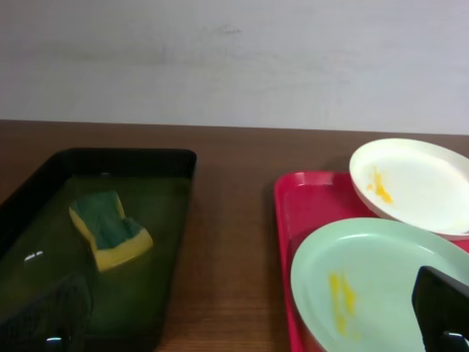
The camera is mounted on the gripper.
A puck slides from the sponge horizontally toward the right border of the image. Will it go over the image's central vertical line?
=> yes
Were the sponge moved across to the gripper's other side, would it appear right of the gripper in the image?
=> yes
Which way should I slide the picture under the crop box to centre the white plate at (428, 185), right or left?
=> left
